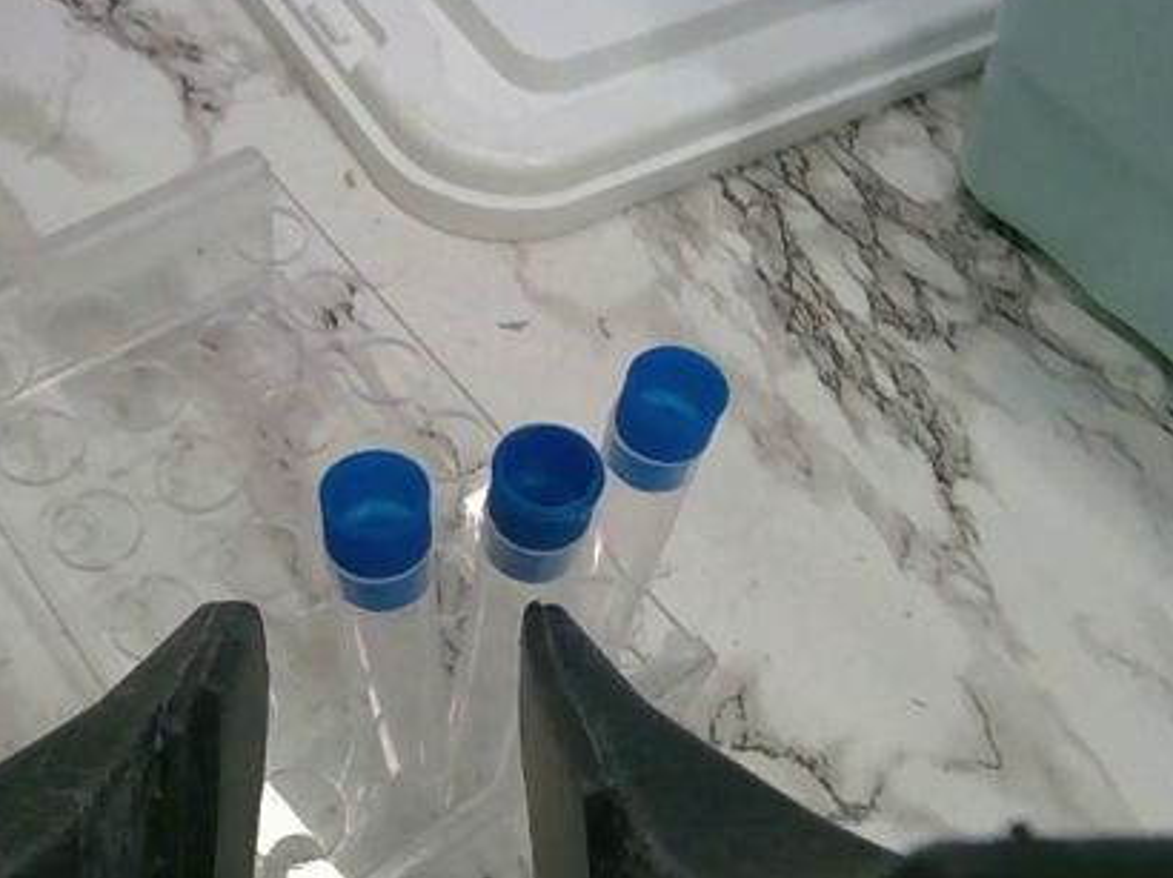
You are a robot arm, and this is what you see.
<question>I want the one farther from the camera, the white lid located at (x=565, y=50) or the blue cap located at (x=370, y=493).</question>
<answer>white lid</answer>
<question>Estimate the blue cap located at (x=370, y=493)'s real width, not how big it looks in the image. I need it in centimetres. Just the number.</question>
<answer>1.2</answer>
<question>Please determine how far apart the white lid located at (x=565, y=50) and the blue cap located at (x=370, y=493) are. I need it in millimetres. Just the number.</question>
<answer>192</answer>
